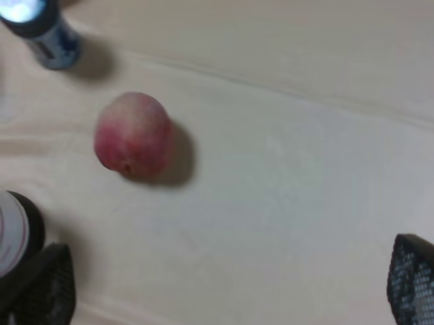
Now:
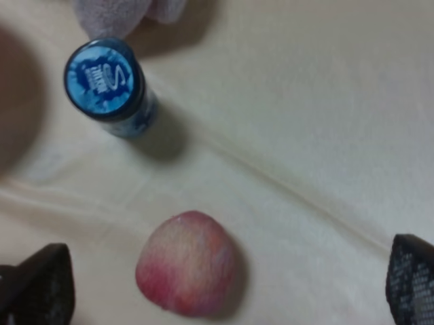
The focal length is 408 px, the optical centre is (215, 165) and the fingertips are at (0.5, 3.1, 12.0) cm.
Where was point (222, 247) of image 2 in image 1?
[151, 103]
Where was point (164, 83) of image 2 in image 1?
[85, 24]
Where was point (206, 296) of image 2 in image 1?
[149, 138]
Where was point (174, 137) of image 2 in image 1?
[102, 60]
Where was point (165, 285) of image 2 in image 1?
[114, 135]
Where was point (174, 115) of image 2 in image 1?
[98, 44]
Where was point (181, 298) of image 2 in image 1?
[129, 141]
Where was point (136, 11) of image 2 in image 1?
out of view
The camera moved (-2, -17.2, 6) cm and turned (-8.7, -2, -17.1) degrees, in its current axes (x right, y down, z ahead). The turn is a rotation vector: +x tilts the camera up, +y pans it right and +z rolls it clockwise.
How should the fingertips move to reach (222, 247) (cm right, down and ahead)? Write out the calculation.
Same point in image 1: (151, 103)
Lens distortion: small
Without the rotation = (151, 103) rotated by (8.7, 2, 17.1) degrees = (194, 24)
Shift in y = 24 − 247 = -223 px
Pixels from centre = 24 − 165 = -141 px
Depth = (focal length × move down − pixels from centre × move ahead) / shift = (408 × (-17.2) − (-141) × 6) / (-223) = (-7017.6 − (-846)) / (-223) = -6171.6 / (-223) = 27.7 cm
Right of the camera = (x − centre x) × depth / focal length = (222 − 215) × 27.7 / 408 = 0.5 cm
Down from the camera = (y − centre y) × depth / focal length = (247 − 165) × 27.7 / 408 = 5.6 cm
From the fingertips = (right, down, depth) − fingertips = (0.5, 5.6, 27.7) − (0.5, 3.1, 12.0) = (0.0, 2.5, 15.7) cm
Is that point where the fingertips would close? no
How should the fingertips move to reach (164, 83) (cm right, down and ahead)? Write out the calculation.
Same point in image 1: (85, 24)
Lens distortion: small
Without the rotation = (85, 24) rotated by (8.7, 2, 17.1) degrees = (151, -80)
Shift in y = -80 − 83 = -163 px
Pixels from centre = -80 − 165 = -245 px
Depth = (focal length × move down − pixels from centre × move ahead) / shift = (408 × (-17.2) − (-245) × 6) / (-163) = (-7017.6 − (-1470)) / (-163) = -5547.6 / (-163) = 34.0 cm
Right of the camera = (x − centre x) × depth / focal length = (164 − 215) × 34.0 / 408 = -4.2 cm
Down from the camera = (y − centre y) × depth / focal length = (83 − 165) × 34.0 / 408 = -6.8 cm
From the fingertips = (right, down, depth) − fingertips = (-4.2, -6.8, 34.0) − (0.5, 3.1, 12.0) = (-4.7, -9.9, 22.0) cm
Is that point where the fingertips would close? no
